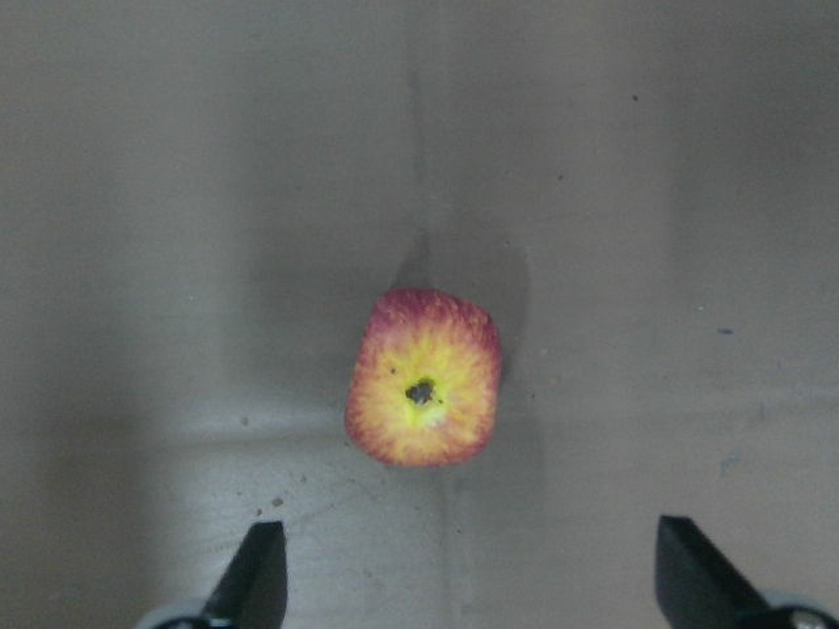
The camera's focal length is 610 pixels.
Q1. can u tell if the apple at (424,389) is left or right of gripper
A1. Left

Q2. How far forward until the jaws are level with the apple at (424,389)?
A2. About 0.048 m

